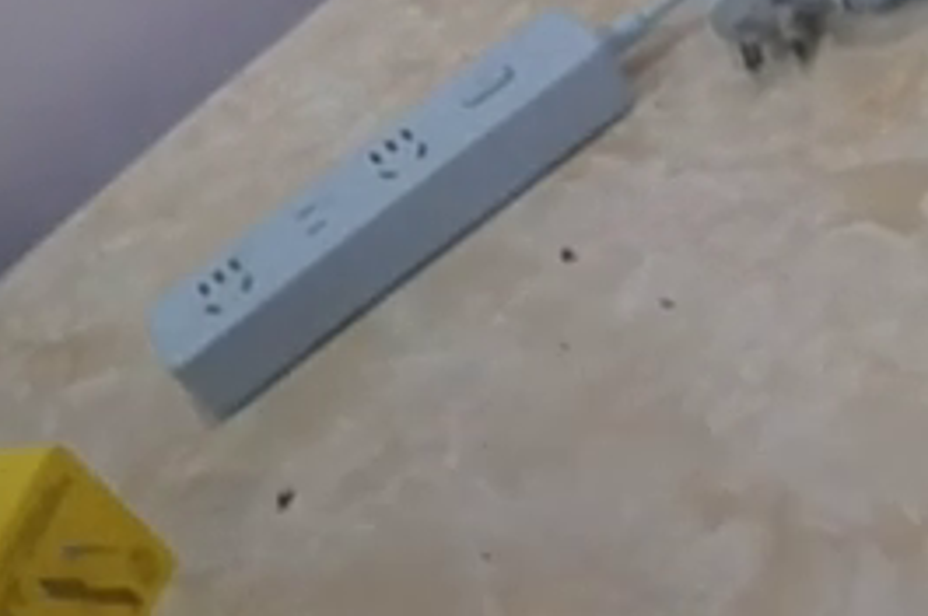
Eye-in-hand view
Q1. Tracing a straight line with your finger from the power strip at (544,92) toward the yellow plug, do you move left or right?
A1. left

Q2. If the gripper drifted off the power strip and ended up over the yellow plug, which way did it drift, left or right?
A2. left

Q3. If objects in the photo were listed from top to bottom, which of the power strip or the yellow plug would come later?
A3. the yellow plug

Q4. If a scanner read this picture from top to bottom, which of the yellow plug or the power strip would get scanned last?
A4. the yellow plug

